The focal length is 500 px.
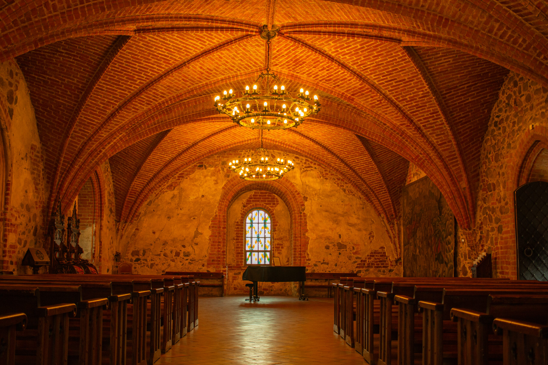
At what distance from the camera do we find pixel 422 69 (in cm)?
1008

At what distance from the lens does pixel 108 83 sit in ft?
34.6

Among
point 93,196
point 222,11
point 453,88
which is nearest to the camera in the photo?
point 222,11

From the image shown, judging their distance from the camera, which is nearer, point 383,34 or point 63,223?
point 383,34

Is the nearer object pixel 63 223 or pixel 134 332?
pixel 134 332

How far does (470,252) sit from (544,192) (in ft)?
8.70

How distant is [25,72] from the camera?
32.4 feet

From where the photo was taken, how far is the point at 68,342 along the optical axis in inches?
138

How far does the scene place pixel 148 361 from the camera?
5.01 m

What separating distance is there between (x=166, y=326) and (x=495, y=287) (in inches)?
142

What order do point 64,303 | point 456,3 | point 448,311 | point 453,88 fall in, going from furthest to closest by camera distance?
point 453,88 → point 456,3 → point 448,311 → point 64,303

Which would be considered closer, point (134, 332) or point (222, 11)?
point (134, 332)

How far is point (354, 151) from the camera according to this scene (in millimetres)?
15859

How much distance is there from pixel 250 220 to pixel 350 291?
12032 millimetres

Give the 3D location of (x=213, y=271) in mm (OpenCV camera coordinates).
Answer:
(-2083, 3054, 16969)

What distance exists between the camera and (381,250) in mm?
17281

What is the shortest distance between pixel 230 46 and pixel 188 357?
6.62 m

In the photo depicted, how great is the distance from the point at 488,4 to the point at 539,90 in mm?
2952

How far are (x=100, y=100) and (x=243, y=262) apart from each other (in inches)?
344

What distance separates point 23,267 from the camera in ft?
32.3

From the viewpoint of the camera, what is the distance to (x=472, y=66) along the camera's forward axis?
32.5 feet

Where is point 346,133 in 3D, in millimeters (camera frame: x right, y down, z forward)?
(2205, -1479, 15094)

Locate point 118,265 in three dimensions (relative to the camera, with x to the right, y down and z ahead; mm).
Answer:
(-5223, 2783, 16703)
